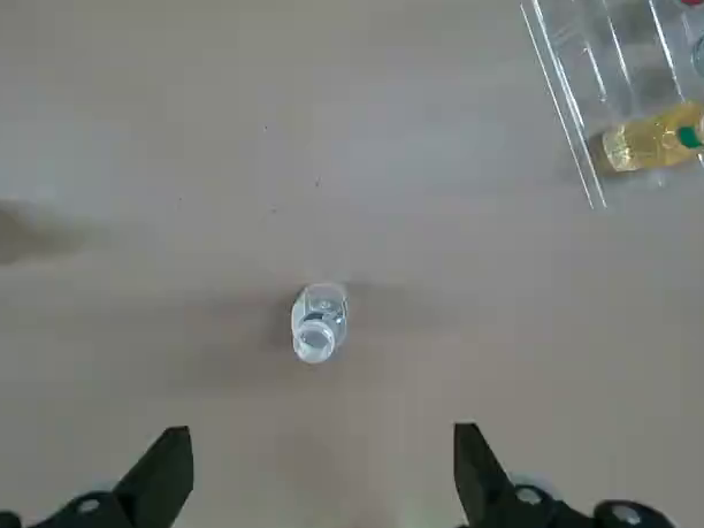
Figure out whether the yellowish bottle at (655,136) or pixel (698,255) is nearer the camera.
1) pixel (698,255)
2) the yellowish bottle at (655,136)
2
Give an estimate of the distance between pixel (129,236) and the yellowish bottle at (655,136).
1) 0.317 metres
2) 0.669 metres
2
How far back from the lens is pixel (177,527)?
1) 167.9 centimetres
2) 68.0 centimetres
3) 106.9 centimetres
2
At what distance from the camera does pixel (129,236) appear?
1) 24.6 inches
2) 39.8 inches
1
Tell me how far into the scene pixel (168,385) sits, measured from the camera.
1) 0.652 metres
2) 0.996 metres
1
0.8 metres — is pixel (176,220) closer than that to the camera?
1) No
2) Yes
2
